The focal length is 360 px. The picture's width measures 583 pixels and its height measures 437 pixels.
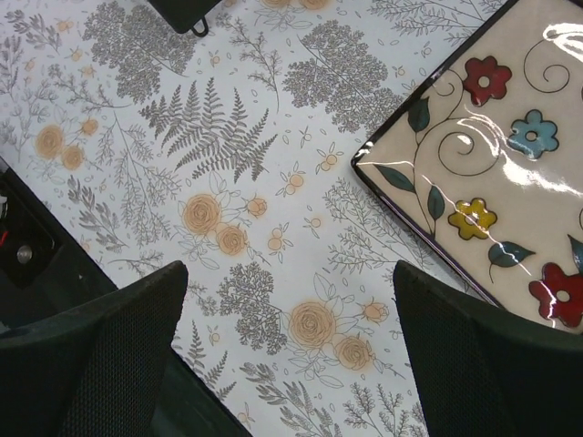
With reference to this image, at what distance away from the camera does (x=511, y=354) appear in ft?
0.222

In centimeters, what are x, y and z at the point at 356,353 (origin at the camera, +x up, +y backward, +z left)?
(-10.9, -29.5, -5.4)

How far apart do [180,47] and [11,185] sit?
0.838 ft

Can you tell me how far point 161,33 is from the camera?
0.384 meters

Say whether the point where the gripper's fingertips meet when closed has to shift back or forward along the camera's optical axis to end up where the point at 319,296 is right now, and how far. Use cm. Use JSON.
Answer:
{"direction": "forward", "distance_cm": 15.9}

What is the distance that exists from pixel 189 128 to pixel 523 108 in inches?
11.66

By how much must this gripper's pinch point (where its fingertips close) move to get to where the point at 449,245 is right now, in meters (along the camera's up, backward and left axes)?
(0.002, -0.125, -0.123)

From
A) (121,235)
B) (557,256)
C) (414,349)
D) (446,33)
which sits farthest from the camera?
(121,235)

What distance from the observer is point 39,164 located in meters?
0.404

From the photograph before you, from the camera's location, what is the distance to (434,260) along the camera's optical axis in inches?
11.40

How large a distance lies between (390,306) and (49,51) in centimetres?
47.7

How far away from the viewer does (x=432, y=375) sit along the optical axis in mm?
106

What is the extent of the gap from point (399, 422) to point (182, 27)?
0.402 m

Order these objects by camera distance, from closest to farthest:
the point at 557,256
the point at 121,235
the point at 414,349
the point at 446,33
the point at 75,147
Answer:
the point at 414,349, the point at 557,256, the point at 446,33, the point at 121,235, the point at 75,147

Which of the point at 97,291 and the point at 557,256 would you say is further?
the point at 97,291

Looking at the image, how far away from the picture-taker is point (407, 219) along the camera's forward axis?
283 millimetres

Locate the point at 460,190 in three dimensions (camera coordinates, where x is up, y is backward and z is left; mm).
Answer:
(25, -282, -133)

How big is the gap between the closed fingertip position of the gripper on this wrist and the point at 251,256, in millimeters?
182

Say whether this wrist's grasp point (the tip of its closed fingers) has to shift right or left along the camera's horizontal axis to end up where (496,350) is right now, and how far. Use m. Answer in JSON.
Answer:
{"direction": "right", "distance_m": 0.043}

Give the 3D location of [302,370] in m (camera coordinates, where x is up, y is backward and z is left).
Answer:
(-0.126, -0.304, -0.009)

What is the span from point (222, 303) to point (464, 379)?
267mm

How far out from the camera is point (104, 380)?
85 millimetres

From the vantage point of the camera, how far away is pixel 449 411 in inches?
3.72

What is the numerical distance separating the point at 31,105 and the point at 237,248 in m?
0.317

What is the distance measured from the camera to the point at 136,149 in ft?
1.224

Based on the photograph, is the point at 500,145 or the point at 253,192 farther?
the point at 253,192

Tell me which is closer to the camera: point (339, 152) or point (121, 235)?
point (339, 152)
